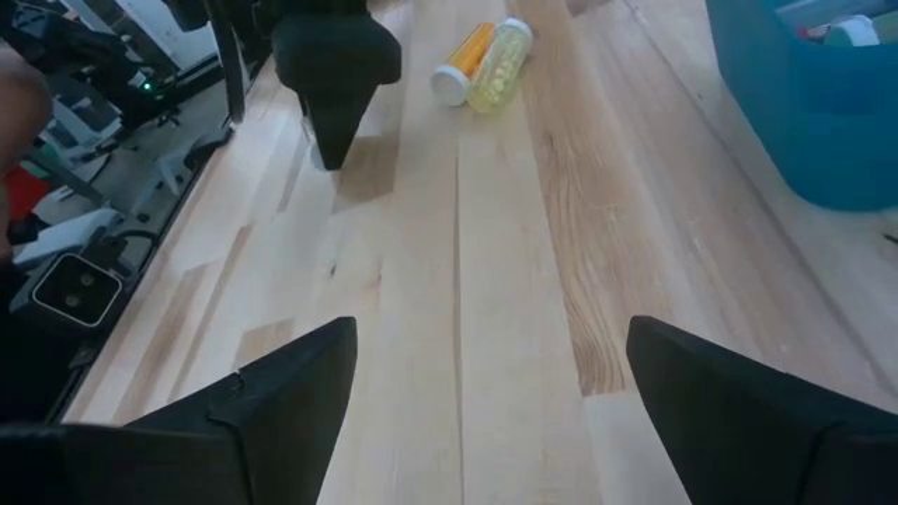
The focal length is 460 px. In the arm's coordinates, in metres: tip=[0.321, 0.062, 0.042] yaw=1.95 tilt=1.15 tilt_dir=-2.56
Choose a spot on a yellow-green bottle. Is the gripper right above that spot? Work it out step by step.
Yellow-green bottle: at (512, 39)
Spot straight below the gripper: (557, 426)
Offset right in the image ≈ 0.015 m (measured in the arm's xy plane; from this camera angle, the point appears left of the landing spot)
Offset up in the image ≈ 0.236 m
Image right, in the arm's axes = (cos(yaw), sin(yaw)) = (cos(1.95), sin(1.95)) = (-0.370, 0.929)
Image up, in the arm's axes = (-sin(yaw), cos(yaw)) = (-0.929, -0.370)
Move = offset right × image right + offset up × image up = 0.015 × (-0.370, 0.929) + 0.236 × (-0.929, -0.370) = (-0.225, -0.073) m
Goal = tip + move = (0.321, 0.062) + (-0.225, -0.073) = (0.096, -0.011) m
Distance to move = √((-0.225)² + (-0.073)²) = 0.237 m
Lined up (within 0.02 m)? 0.237 ≥ 0.02, so no
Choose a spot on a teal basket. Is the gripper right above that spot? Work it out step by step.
Teal basket: at (815, 91)
Spot straight below the gripper: (557, 426)
Offset right in the image ≈ 0.093 m
Offset up in the image ≈ 0.051 m
Image right, in the arm's axes = (cos(yaw), sin(yaw)) = (cos(1.95), sin(1.95)) = (-0.370, 0.929)
Image up, in the arm's axes = (-sin(yaw), cos(yaw)) = (-0.929, -0.370)
Move = offset right × image right + offset up × image up = 0.093 × (-0.370, 0.929) + 0.051 × (-0.929, -0.370) = (-0.082, 0.068) m
Goal = tip + move = (0.321, 0.062) + (-0.082, 0.068) = (0.239, 0.130) m
Distance to move = √((-0.082)² + 0.068²) = 0.107 m
Lined up (within 0.02 m)? 0.107 ≥ 0.02, so no
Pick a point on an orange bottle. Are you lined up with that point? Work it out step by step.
Orange bottle: at (451, 79)
Spot straight below the gripper: (557, 426)
Offset right in the image ≈ -0.027 m
Offset up in the image ≈ 0.219 m
Image right, in the arm's axes = (cos(yaw), sin(yaw)) = (cos(1.95), sin(1.95)) = (-0.370, 0.929)
Image up, in the arm's axes = (-sin(yaw), cos(yaw)) = (-0.929, -0.370)
Move = offset right × image right + offset up × image up = -0.027 × (-0.370, 0.929) + 0.219 × (-0.929, -0.370) = (-0.193, -0.106) m
Goal = tip + move = (0.321, 0.062) + (-0.193, -0.106) = (0.128, -0.044) m
Distance to move = √((-0.193)² + (-0.106)²) = 0.220 m
Lined up (within 0.02 m)? 0.220 ≥ 0.02, so no
